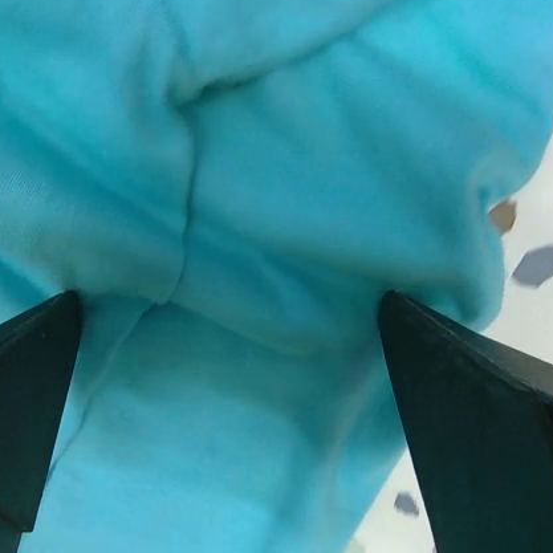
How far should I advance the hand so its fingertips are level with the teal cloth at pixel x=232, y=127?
2.5 cm
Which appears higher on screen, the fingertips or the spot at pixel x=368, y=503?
the fingertips
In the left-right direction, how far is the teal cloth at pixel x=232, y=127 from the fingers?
0.1 cm right
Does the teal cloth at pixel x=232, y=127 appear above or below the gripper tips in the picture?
above
